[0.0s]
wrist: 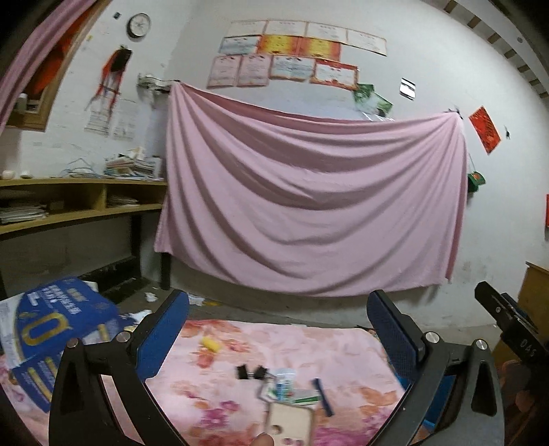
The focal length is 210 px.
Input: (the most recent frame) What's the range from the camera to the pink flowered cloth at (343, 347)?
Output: 313 millimetres
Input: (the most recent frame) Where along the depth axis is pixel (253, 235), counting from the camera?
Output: 1061 millimetres
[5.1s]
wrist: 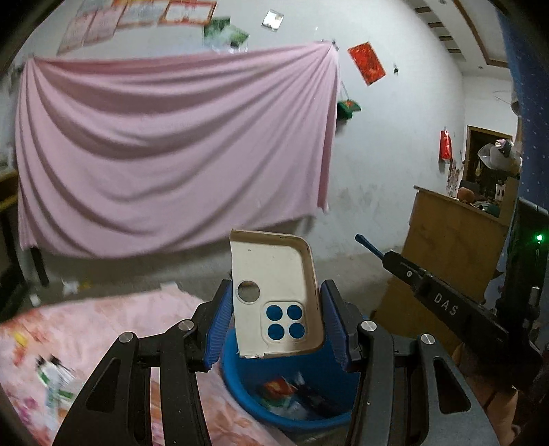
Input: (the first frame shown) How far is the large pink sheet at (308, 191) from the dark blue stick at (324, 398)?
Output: 925 millimetres
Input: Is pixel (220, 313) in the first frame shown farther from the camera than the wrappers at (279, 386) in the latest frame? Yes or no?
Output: yes
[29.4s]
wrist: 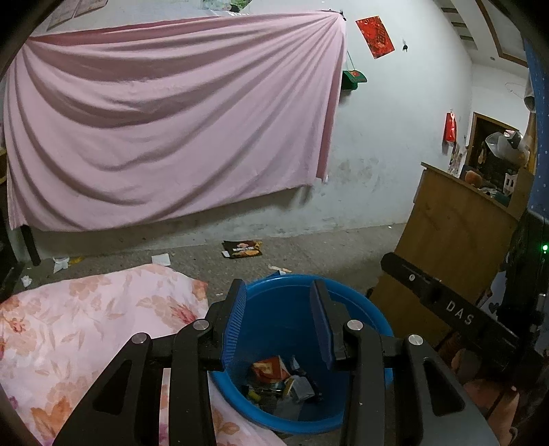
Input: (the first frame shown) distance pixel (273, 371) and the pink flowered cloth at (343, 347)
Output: 132 millimetres
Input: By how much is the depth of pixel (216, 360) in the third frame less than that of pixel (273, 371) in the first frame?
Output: 200 millimetres
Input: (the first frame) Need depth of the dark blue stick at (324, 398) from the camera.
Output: 205 millimetres
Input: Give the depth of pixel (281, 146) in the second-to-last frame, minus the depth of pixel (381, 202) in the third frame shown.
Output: -658 millimetres
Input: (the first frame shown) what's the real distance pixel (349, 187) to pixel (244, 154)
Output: 562 millimetres
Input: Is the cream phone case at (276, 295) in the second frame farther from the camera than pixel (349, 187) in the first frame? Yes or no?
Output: no
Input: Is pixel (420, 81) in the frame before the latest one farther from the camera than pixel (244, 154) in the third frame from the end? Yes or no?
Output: yes
